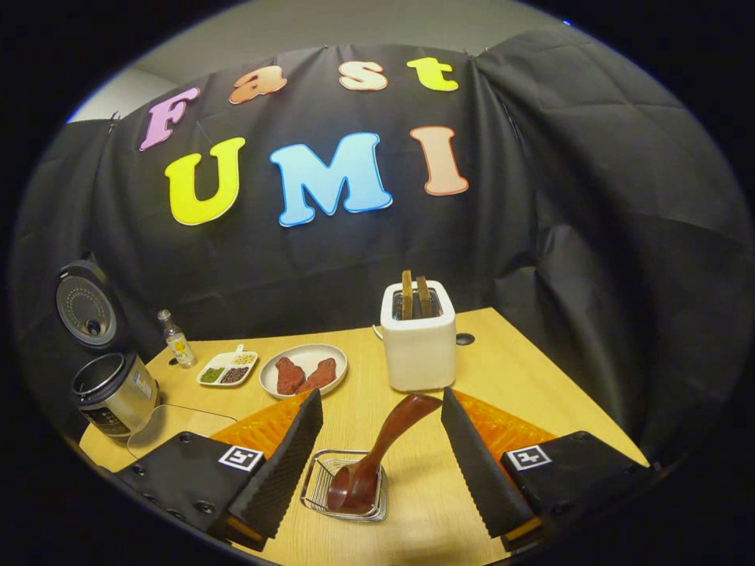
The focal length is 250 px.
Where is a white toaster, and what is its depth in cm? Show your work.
Pixel: (421, 347)
Edges: (383, 339), (456, 331)
Size in pixels = sqrt((456 - 383)**2 + (339 - 331)**2) = 73 px
Actual size ~ 11.2 cm
Distance = focal length * actual size / size in pixels = 250 * 11.2 / 73 = 38.4 cm
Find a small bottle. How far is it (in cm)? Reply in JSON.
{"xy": [176, 340], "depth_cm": 52.3}
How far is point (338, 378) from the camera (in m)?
0.451
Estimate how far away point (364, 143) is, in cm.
71.7
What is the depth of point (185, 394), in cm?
43.1
